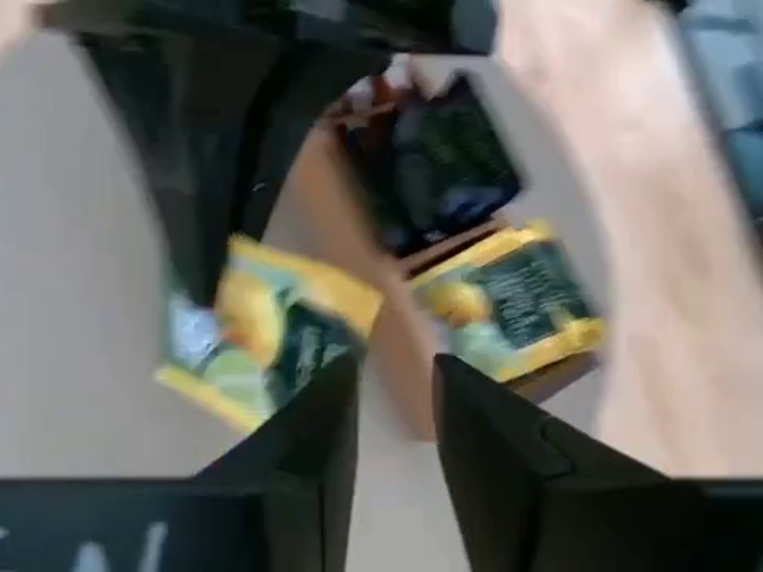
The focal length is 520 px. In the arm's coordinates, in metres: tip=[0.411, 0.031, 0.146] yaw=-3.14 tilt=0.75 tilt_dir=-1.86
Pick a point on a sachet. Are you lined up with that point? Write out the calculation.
Sachet: pixel (264, 332)
Spot straight below the gripper: (291, 440)
Error right in the picture ≈ -0.025 m
Error up in the picture ≈ 0.019 m
Picture right, in the arm's axes = (cos(yaw), sin(yaw)) = (cos(-3.14), sin(-3.14)) = (-1.000, -0.002)
Picture up, in the arm's axes = (-sin(yaw), cos(yaw)) = (0.002, -1.000)
Move = error right × picture right + error up × picture up = -0.025 × (-1.000, -0.002) + 0.019 × (0.002, -1.000) = (0.025, -0.019) m
Goal = tip + move = (0.411, 0.031) + (0.025, -0.019) = (0.436, 0.012) m
Distance to move = √(0.025² + (-0.019)²) = 0.031 m
Lined up (within 0.02 m)? 0.031 ≥ 0.02, so no
